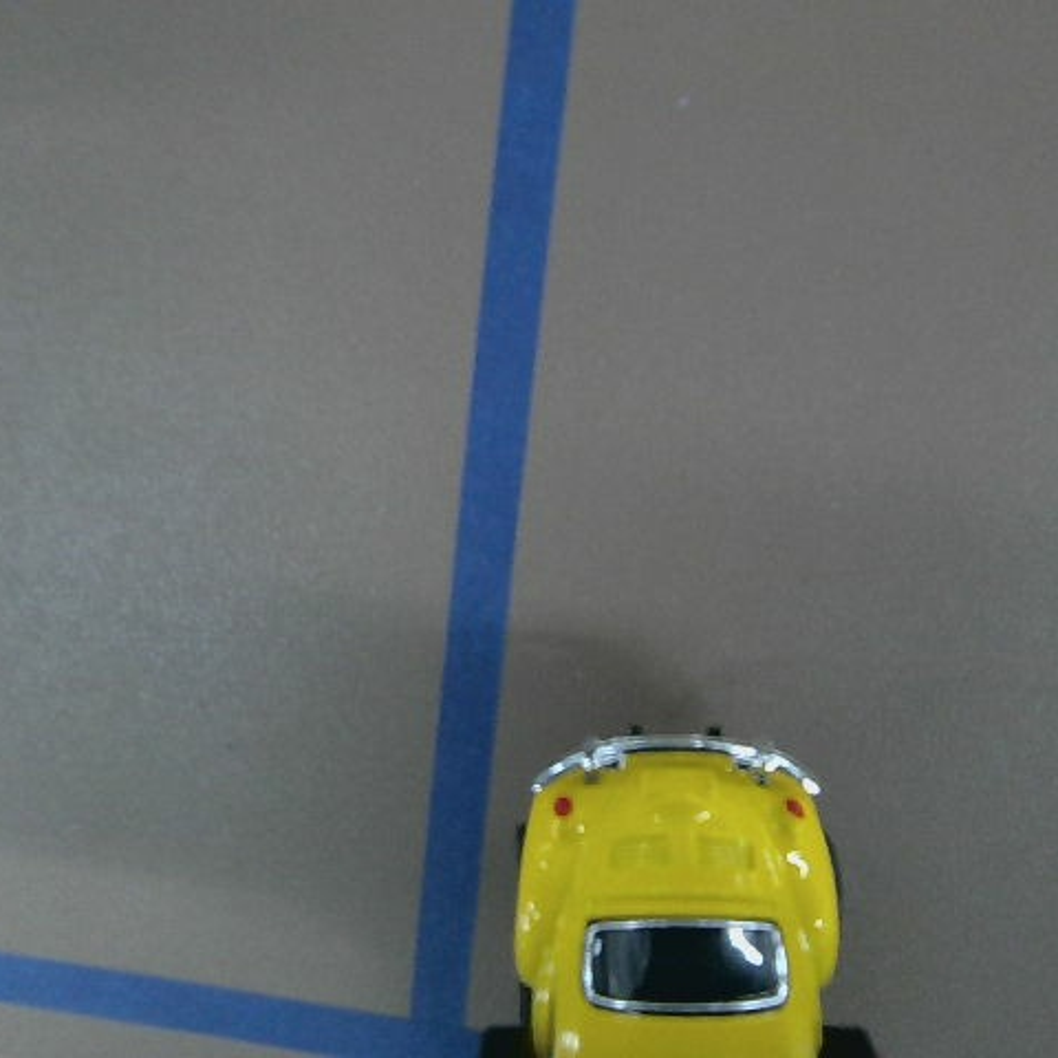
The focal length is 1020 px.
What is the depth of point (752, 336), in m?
0.166
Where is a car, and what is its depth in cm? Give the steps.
Pixel: (684, 915)
Endpoints: (516, 892), (838, 892)
Size in pixels = 838 − 516 = 322 px
Real size ≈ 4.4 cm
Depth = focal length × real size / size in pixels = 1020 × 4.4 / 322 = 13.9 cm
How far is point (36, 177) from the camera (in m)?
0.170
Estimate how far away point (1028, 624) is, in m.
0.169
